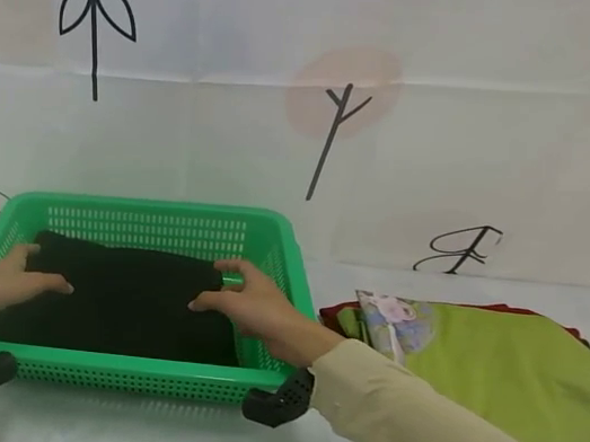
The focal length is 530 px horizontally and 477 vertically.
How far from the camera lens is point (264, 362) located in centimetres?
60.0

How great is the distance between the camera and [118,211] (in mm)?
654

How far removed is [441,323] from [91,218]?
41.1 cm

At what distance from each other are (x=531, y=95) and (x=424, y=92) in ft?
0.31

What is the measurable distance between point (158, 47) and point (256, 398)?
0.36m

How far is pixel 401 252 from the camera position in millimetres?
762

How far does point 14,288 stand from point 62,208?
0.769 ft

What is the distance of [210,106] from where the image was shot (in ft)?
1.85

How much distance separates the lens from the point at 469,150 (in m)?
0.65

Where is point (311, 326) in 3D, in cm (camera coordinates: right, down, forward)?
(1.1, 9.2, 45.0)

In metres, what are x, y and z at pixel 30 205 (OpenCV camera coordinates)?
(-0.322, -0.019, 0.608)

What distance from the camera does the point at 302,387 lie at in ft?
1.44

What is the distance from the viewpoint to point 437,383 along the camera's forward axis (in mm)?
580

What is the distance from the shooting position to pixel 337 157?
2.076 ft

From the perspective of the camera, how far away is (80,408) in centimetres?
50.7

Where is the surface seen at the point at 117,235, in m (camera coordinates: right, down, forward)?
(-0.218, 0.023, 0.649)

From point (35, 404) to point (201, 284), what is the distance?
416 millimetres
